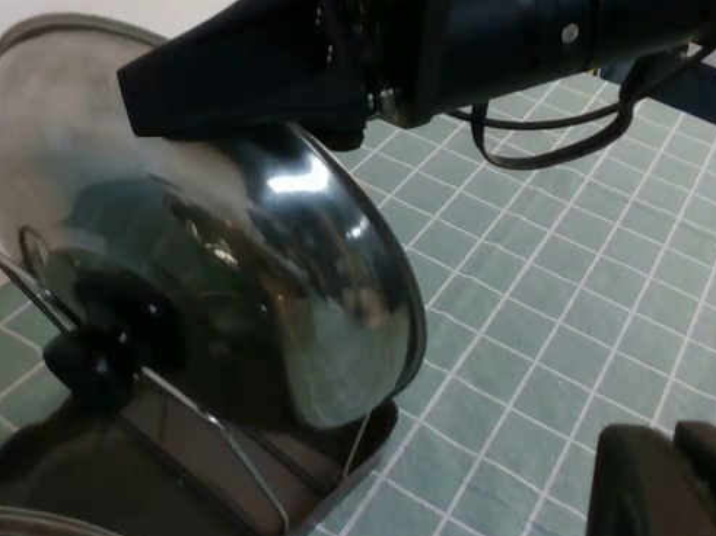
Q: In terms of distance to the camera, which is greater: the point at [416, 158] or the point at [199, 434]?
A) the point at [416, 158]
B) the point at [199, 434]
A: A) the point at [416, 158]
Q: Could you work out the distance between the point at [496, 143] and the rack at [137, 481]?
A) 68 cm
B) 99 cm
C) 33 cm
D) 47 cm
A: D) 47 cm
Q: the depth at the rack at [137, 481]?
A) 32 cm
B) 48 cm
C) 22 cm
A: B) 48 cm
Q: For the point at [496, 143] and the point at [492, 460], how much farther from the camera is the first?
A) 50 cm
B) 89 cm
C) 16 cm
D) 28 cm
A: D) 28 cm
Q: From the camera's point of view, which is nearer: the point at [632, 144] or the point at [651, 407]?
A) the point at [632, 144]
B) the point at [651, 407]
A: B) the point at [651, 407]
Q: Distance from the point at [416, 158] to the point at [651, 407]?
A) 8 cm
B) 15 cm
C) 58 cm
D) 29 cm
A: D) 29 cm
